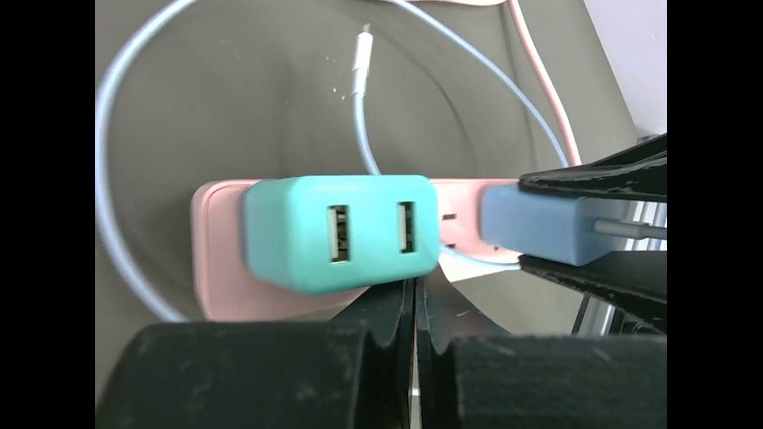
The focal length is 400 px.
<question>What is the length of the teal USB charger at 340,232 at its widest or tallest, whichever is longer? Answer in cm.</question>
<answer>5.1 centimetres</answer>
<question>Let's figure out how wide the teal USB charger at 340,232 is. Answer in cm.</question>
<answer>2.5 centimetres</answer>
